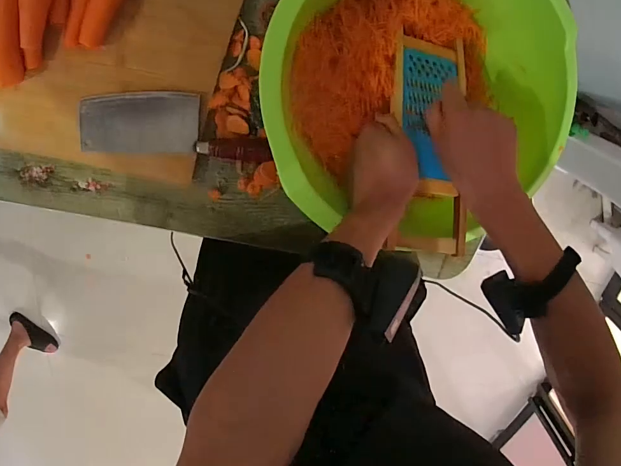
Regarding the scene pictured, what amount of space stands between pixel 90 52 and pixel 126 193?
0.737ft

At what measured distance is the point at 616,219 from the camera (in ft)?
5.801

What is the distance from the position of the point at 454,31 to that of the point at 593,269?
7.631 feet

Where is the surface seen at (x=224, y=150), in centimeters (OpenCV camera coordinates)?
(-11.6, -11.2, 51.7)

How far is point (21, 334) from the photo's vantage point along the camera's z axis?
147.1 cm

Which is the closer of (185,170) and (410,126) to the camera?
(410,126)

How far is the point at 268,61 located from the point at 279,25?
0.121 ft

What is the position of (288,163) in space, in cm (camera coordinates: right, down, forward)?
(-2.2, -6.9, 38.5)

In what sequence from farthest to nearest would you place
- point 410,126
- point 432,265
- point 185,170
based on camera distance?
1. point 432,265
2. point 185,170
3. point 410,126

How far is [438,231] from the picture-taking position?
473 mm

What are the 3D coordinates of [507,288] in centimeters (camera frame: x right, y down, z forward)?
(20.7, 5.6, 37.2)

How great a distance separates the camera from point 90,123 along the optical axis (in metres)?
0.481

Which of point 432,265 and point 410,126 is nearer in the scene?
point 410,126

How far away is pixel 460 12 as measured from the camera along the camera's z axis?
45.4 centimetres

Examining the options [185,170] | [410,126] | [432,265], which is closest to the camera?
[410,126]

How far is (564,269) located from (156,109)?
0.529 metres

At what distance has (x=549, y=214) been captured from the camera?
2.029m

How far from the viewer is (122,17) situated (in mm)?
416

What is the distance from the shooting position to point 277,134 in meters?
0.375

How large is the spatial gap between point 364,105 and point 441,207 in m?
0.170

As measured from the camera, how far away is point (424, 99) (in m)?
0.456

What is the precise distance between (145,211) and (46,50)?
0.976 ft
